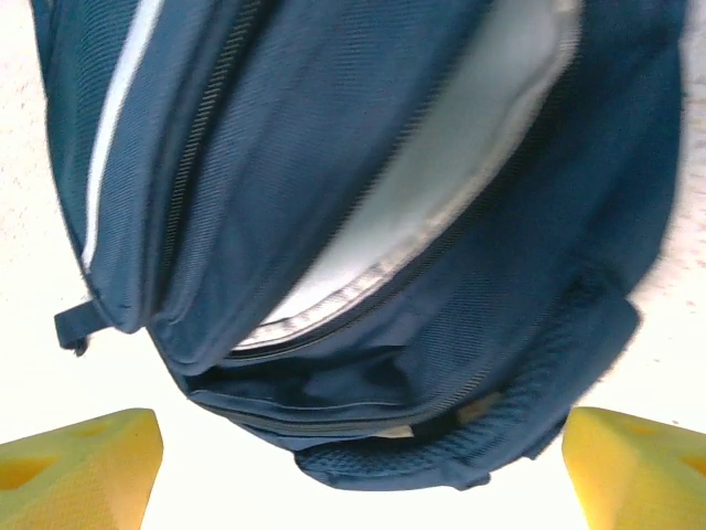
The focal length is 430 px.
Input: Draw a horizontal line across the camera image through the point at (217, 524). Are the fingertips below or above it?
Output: Above
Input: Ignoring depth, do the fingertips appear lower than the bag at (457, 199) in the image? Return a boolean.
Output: True
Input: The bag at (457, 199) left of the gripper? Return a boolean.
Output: False
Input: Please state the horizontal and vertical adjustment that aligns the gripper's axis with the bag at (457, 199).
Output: Right: 3.5 cm / up: 2.6 cm
